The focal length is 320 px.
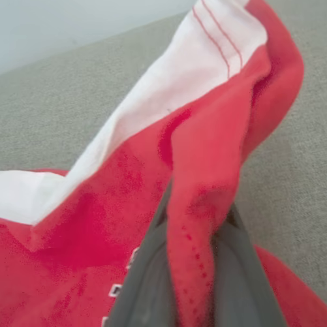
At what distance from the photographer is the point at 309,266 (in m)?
0.132

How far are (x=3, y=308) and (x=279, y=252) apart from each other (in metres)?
0.124

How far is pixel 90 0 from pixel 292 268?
42.7 centimetres

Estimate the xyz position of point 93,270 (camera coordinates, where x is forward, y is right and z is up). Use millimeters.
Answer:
(155, -32, -48)

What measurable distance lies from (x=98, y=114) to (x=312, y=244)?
0.538ft

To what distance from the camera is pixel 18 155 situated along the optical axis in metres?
0.237

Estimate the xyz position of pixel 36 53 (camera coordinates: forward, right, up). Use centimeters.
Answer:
(50.4, -19.2, 16.8)

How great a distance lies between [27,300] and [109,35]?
0.405m

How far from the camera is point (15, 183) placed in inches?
7.43

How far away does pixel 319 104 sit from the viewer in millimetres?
170

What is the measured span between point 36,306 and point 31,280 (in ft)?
0.046

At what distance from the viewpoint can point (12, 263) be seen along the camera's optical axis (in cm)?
16.8

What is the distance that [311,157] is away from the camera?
0.156 metres

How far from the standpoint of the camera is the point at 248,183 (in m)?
0.161

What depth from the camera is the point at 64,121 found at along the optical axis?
0.797 feet

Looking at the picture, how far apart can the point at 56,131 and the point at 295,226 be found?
0.572 ft

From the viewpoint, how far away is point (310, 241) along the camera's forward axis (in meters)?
0.137

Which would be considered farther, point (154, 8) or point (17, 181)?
point (154, 8)

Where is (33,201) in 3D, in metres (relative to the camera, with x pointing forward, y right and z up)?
(0.178, -0.067, -0.020)
